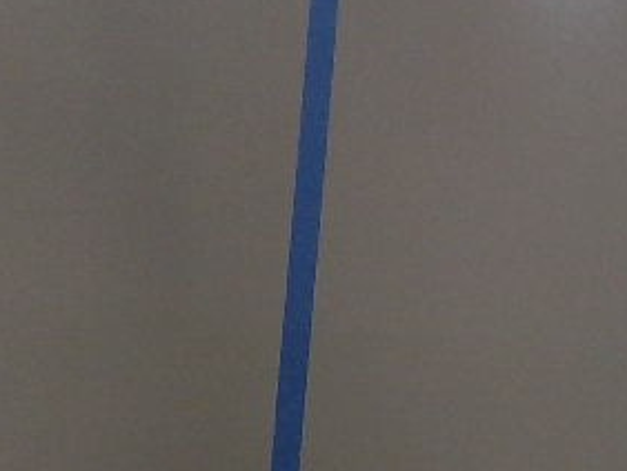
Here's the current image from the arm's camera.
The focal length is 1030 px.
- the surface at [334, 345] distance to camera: 364 mm
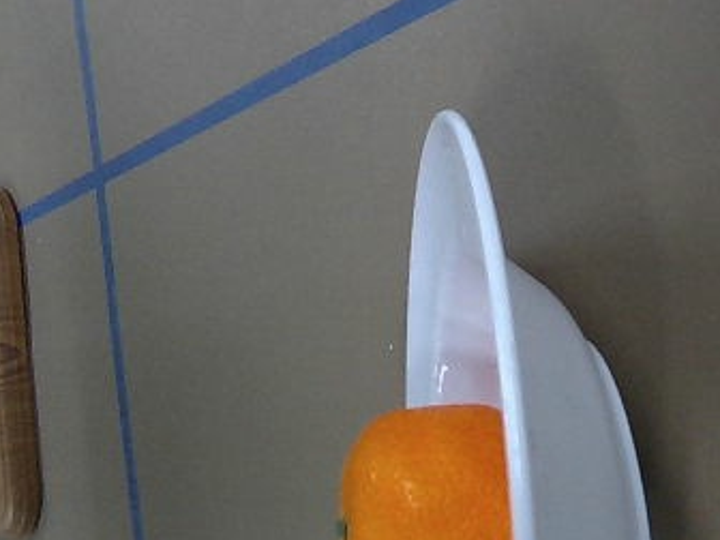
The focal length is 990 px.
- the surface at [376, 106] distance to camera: 362 mm
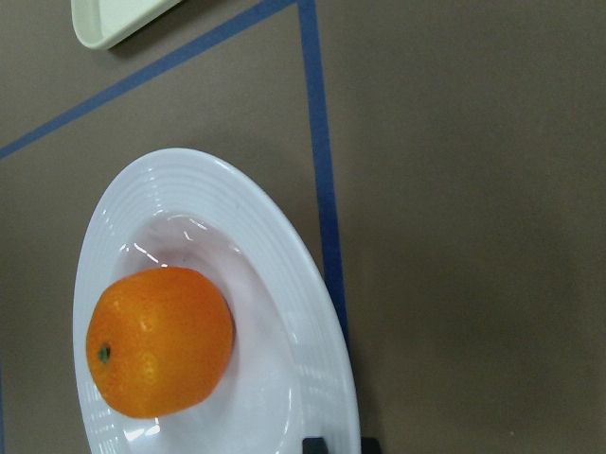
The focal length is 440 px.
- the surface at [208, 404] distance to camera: 230 mm
